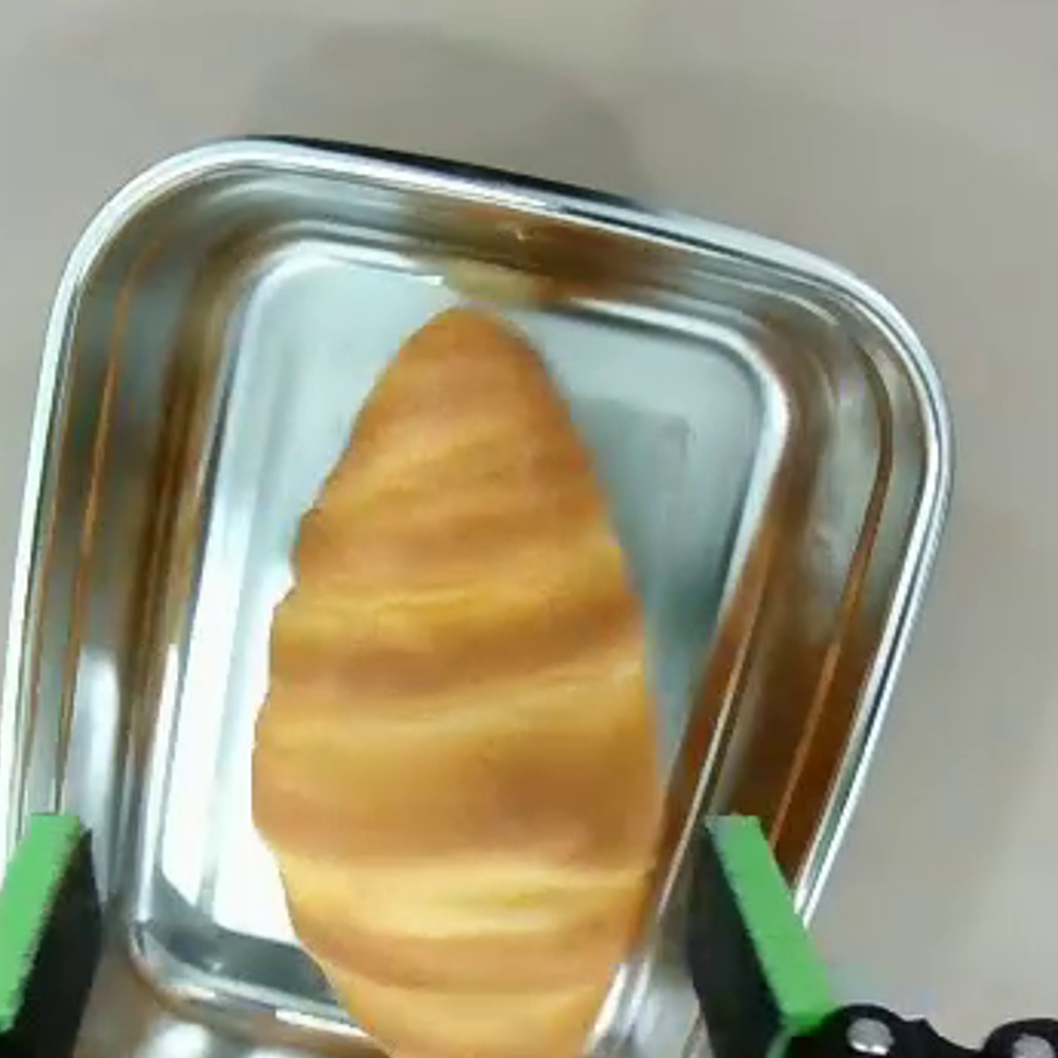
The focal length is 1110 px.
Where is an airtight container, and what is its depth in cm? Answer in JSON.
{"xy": [78, 375], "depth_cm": 15.5}
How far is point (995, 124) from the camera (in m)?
0.179
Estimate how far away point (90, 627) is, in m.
0.181
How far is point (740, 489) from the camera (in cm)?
19.4
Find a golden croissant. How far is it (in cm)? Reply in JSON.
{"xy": [461, 743], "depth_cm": 16.4}
